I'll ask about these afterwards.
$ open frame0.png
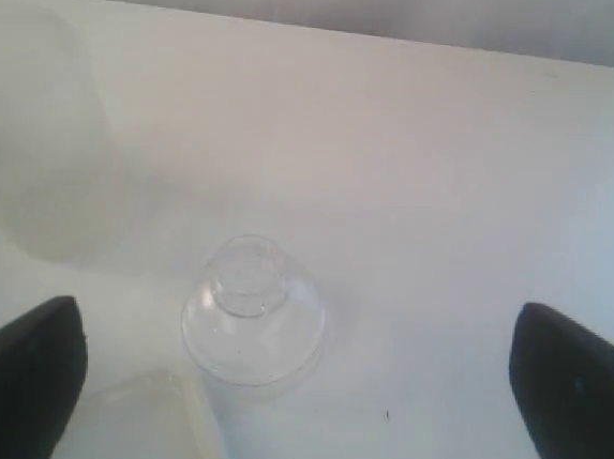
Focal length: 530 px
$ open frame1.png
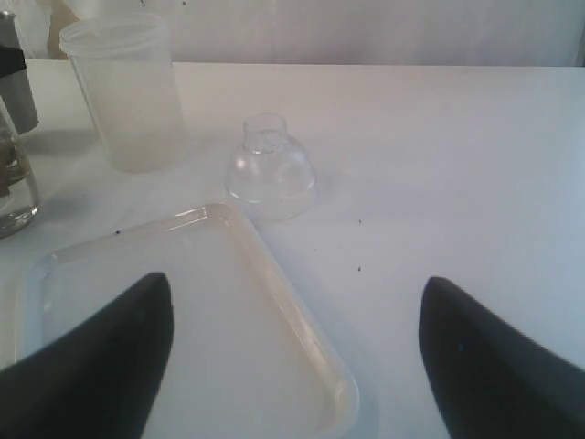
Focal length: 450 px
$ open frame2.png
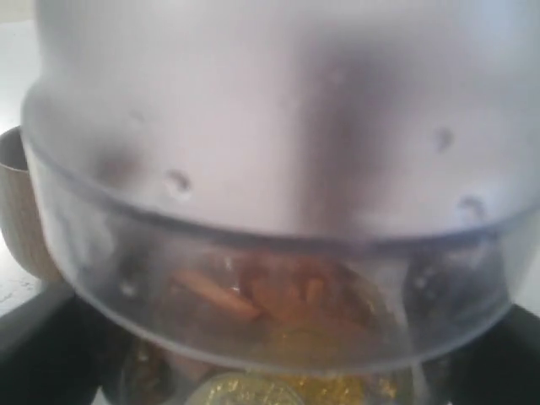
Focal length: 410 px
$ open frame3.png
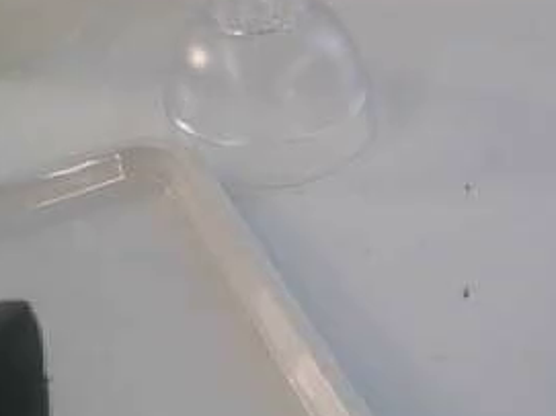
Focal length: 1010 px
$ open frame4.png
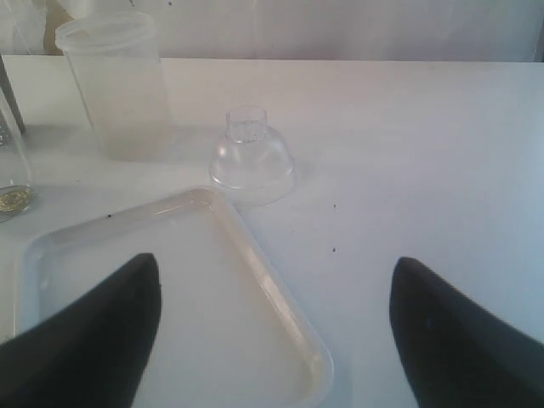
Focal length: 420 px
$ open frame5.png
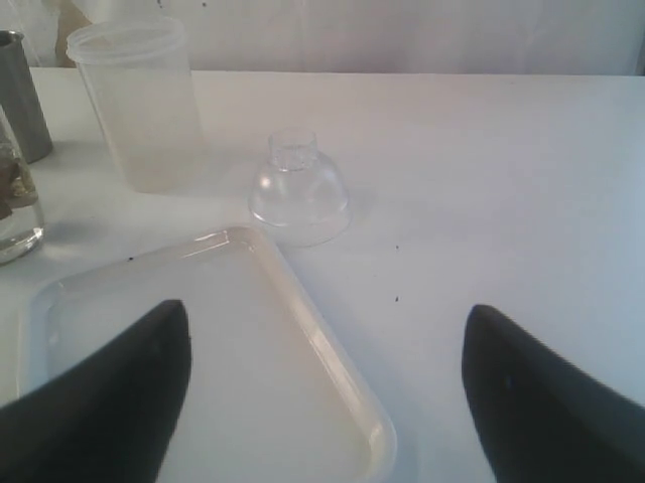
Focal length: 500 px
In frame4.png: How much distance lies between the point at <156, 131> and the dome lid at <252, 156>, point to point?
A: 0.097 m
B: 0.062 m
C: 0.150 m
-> C
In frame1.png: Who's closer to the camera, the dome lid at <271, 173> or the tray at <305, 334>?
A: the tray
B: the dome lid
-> A
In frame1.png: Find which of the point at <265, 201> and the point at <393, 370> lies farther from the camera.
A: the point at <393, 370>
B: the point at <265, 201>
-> B
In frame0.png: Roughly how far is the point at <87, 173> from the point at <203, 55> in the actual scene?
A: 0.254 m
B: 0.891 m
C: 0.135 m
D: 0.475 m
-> A
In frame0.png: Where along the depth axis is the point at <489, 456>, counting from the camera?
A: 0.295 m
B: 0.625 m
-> A
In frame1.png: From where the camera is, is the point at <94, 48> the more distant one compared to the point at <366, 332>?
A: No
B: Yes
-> B
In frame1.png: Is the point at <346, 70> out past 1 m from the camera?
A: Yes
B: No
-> B
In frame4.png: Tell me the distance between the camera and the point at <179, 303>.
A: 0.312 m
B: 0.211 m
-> A
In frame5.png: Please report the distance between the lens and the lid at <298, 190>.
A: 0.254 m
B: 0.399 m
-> B
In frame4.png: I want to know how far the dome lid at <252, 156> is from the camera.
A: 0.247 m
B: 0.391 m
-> B
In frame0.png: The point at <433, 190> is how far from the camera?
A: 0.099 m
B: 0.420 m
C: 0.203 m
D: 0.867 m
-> B
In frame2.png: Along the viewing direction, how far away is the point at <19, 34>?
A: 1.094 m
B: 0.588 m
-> B
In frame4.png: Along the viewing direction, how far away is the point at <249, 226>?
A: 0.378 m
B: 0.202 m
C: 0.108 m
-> A
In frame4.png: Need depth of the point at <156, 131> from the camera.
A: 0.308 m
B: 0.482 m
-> B
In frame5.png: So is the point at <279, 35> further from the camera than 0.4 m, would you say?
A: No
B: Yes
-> B
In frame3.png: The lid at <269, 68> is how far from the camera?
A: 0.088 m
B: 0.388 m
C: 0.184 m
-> B
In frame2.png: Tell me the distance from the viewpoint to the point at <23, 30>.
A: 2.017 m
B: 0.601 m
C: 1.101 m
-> B
